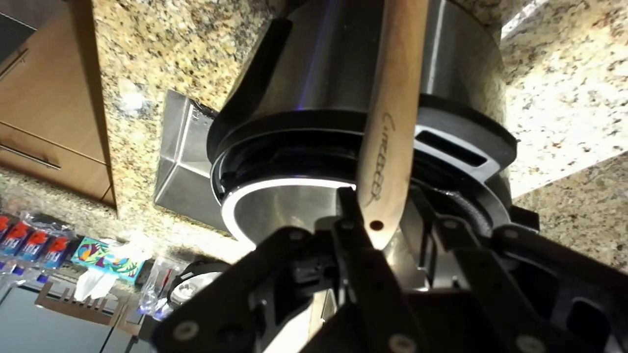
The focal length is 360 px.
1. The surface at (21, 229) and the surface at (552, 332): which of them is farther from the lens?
the surface at (21, 229)
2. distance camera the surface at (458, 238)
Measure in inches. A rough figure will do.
approx. 5 in
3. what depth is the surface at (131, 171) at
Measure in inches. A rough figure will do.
approx. 30 in
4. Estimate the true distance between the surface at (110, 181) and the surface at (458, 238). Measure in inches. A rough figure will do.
approx. 48 in
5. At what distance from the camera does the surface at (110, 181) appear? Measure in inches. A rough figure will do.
approx. 45 in
